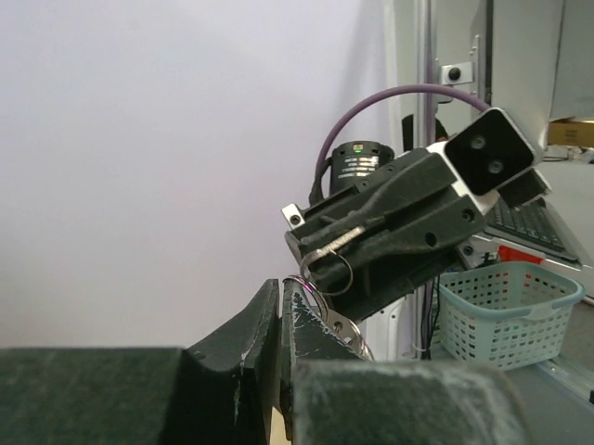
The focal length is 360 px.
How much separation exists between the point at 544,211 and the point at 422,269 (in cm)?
73.4

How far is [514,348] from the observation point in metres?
0.742

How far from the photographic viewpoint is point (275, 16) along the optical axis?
0.655m

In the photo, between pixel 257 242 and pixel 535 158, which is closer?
pixel 535 158

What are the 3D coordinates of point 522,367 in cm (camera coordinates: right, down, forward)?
(48.1, 31.0, 78.0)

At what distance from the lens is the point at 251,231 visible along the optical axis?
71.8 cm

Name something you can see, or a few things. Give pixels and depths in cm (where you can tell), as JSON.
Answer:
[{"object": "pale green basket", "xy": [506, 311], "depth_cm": 69.1}, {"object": "thin wire rings", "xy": [322, 308]}, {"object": "small ring", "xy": [337, 272]}]

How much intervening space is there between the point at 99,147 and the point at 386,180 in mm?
562

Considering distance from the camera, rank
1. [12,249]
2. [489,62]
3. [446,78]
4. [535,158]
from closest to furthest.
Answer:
[535,158]
[489,62]
[12,249]
[446,78]

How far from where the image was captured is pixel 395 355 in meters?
0.529

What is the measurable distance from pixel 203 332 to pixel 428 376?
0.748 metres

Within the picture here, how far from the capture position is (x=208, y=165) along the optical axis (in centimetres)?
66.5

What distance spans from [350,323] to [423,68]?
62.0cm

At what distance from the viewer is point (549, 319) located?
73.3 cm

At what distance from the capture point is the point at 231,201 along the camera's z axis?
693 mm

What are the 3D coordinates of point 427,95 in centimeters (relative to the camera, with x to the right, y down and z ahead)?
(23.5, -24.3, 67.1)

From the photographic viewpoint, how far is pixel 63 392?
0.031 metres

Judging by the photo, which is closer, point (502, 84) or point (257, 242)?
point (257, 242)
